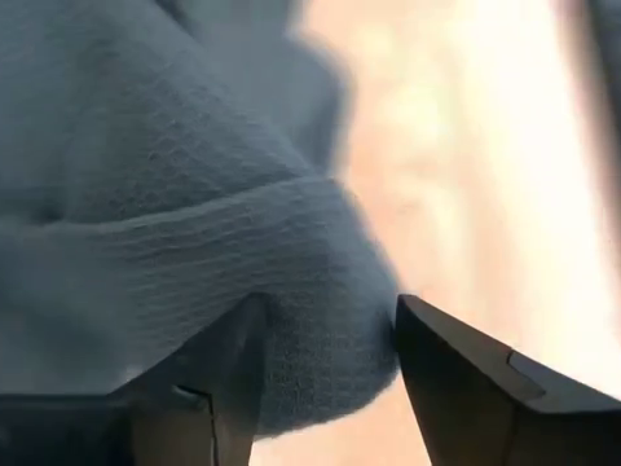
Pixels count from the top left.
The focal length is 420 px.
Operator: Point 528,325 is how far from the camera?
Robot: Point 528,325 sits about 27.8cm away.
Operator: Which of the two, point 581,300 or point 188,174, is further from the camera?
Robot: Point 581,300.
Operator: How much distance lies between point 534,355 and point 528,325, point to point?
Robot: Around 2.0cm.
